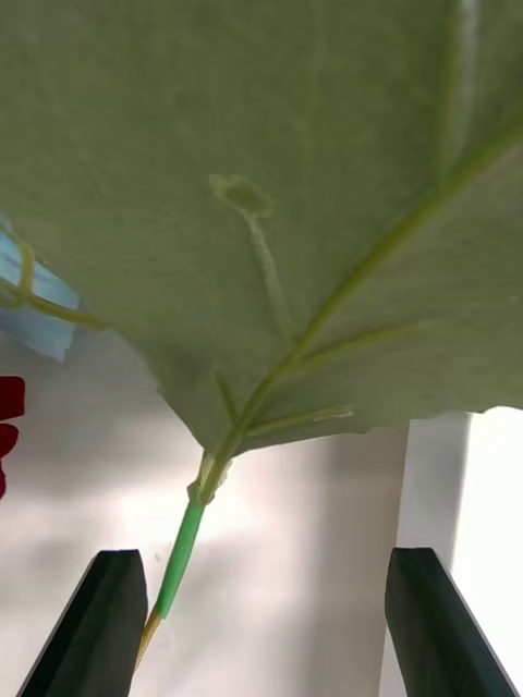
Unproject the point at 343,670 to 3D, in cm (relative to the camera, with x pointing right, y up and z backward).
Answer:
(3.1, -11.4, -15.1)

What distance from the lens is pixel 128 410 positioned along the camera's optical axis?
5.00 inches

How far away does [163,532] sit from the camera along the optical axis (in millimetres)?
132

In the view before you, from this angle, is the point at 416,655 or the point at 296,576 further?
the point at 296,576

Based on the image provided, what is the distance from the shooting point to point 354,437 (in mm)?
144

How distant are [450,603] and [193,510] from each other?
7.7 centimetres

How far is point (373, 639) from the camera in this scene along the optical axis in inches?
5.99

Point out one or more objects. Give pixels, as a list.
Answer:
- veined leaf (262, 162)

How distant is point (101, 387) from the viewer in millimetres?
125

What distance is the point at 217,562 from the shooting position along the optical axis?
0.137 meters

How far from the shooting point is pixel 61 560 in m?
0.126

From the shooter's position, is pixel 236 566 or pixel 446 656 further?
pixel 236 566

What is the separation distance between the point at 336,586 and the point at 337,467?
0.139 feet

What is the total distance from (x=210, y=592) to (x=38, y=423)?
0.250 feet

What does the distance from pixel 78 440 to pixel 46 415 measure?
1.2 centimetres

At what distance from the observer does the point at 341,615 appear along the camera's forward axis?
5.85 inches

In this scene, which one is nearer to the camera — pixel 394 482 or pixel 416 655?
pixel 416 655

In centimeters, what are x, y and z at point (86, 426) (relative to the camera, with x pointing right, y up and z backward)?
(-4.9, -2.2, -12.5)
